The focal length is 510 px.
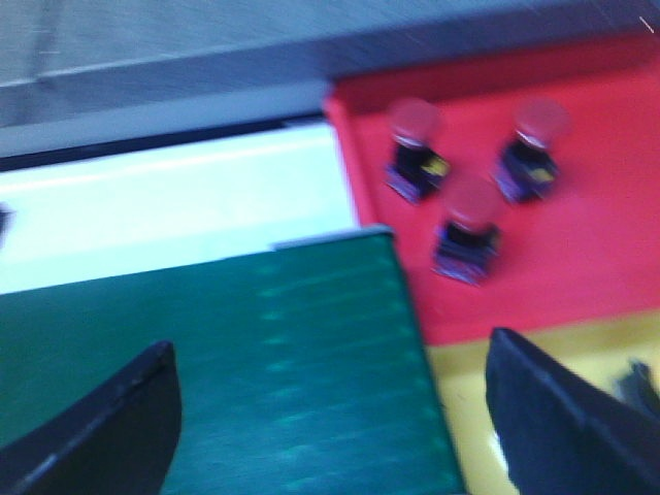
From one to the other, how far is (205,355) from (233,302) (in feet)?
0.110

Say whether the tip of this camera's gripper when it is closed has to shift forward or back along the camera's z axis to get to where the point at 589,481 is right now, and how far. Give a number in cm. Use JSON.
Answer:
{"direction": "back", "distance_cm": 4.4}

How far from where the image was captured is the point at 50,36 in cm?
40.9

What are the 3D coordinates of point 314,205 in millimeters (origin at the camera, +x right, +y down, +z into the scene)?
(-11, -25, 422)

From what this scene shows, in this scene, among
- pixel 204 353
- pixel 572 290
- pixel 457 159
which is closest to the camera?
pixel 204 353

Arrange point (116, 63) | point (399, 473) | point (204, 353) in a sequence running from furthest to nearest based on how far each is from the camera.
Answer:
point (116, 63) > point (204, 353) > point (399, 473)

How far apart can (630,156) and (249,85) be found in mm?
319

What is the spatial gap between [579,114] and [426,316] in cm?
24.2

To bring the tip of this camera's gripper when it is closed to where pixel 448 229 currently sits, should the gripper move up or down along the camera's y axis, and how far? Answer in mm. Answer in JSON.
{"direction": "up", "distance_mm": 36}

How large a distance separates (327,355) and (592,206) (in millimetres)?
254

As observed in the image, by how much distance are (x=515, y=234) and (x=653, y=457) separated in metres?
0.339

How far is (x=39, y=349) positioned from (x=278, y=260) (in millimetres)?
142

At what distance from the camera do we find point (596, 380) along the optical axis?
328 mm

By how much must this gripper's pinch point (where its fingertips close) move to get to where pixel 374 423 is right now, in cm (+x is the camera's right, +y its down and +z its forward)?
(2.1, 6.2, 14.0)

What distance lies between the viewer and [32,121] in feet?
1.350

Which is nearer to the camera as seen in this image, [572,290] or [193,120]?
[572,290]

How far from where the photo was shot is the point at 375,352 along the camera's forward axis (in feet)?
0.908

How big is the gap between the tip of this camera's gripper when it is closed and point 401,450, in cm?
15.5

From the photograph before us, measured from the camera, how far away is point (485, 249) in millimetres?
338

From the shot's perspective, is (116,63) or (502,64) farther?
(502,64)

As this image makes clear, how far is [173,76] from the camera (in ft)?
1.305

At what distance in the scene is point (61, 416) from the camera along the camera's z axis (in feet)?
0.268

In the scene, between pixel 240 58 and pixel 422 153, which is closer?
pixel 422 153

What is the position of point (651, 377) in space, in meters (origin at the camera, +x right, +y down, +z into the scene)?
(0.193, 0.085, 0.305)

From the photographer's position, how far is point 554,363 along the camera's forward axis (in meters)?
0.095

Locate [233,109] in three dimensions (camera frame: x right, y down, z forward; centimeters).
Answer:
(-8.3, -11.3, 45.5)

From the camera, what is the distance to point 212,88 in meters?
0.411
